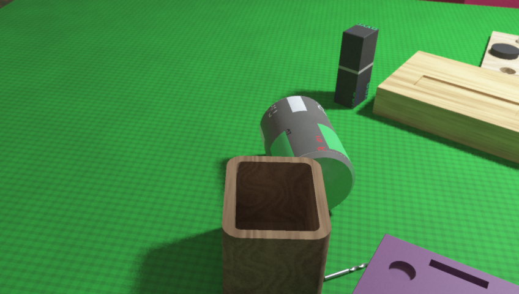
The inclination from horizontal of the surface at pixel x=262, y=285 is 90°.
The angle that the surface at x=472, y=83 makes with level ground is 0°.
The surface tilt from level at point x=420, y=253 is 0°.
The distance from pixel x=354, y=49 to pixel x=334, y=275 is 304 mm.
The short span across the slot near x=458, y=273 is 7 mm.
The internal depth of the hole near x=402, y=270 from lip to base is 5 mm.
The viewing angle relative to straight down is 56°.
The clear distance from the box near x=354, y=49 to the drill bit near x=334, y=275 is 264 mm.
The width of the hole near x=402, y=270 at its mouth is 18 mm.
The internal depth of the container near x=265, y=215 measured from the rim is 68 mm.
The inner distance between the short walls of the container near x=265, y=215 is 83 mm.
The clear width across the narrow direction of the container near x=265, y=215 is 63 mm.
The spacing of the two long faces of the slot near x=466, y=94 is 37 mm.
